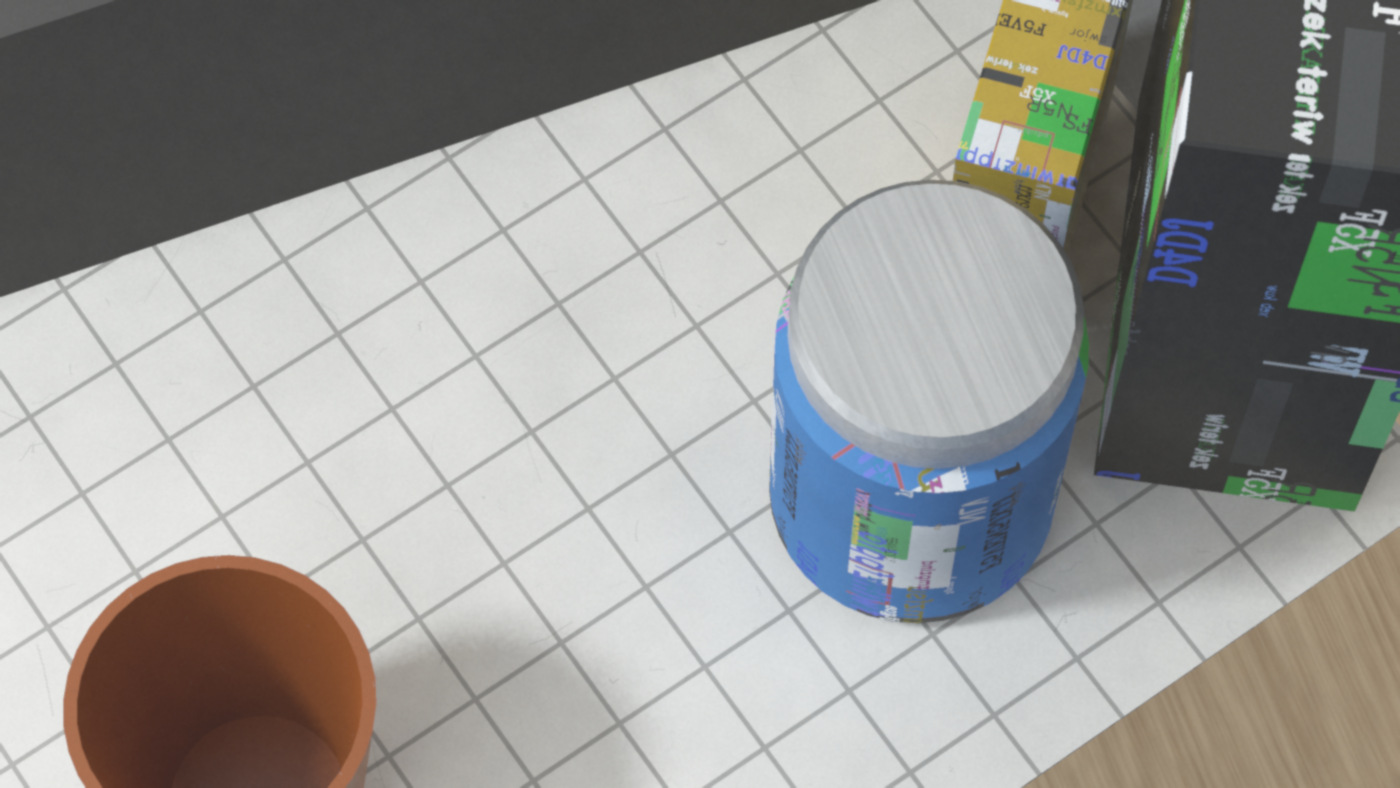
1. which is nearer, the jar seen at 924,399 or the surface at 842,70
Tell me briefly.
The closer one is the jar seen at 924,399.
2. Looking at this photo, what's the depth of the surface at 759,437 (metres)? Tell me briefly.
I'd say 0.900 metres.
3. Find the real distance, not the image one, between the box seen at 1044,105 and the jar seen at 924,399. Report lengths in metres. Tell me briefly.
Looks like 0.093 metres.
4. Looking at this photo, what's the depth of the box seen at 1044,105 (metres)? Tell me briefly.
About 0.842 metres.
